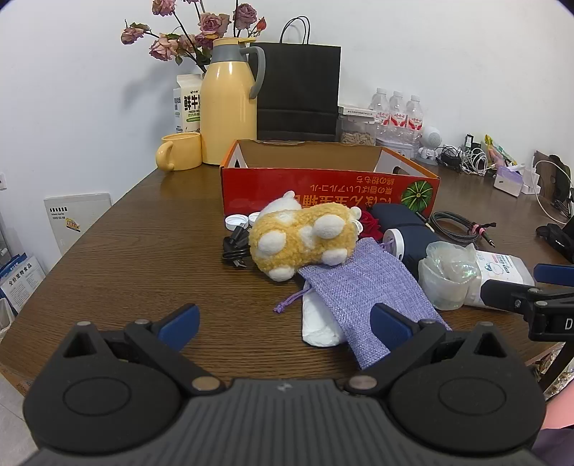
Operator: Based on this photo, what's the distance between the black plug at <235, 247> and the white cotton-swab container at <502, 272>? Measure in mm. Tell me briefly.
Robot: ~284 mm
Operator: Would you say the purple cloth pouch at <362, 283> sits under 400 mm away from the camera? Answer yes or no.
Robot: yes
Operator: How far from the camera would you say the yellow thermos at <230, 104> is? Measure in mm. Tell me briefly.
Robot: I'd say 537 mm.
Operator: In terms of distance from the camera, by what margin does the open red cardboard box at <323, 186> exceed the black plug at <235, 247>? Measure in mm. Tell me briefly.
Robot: The gap is 73 mm.
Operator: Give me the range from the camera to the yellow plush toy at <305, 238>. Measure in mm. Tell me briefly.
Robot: 230 mm, roughly.
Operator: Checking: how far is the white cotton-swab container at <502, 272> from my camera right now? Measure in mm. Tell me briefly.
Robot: That's 204 mm.
